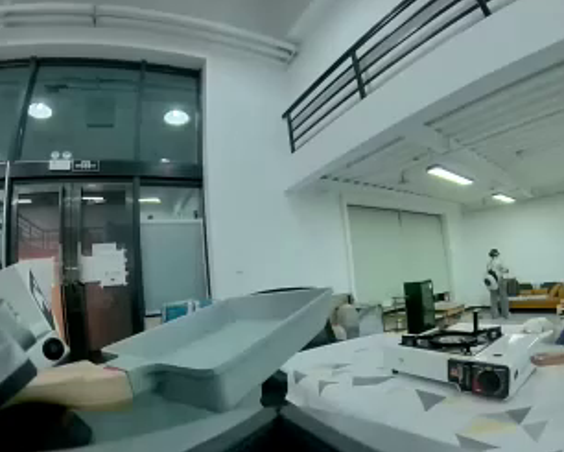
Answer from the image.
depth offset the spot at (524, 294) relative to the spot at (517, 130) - 6.1 ft
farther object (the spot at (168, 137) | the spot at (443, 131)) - the spot at (168, 137)
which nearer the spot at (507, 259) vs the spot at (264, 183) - the spot at (264, 183)
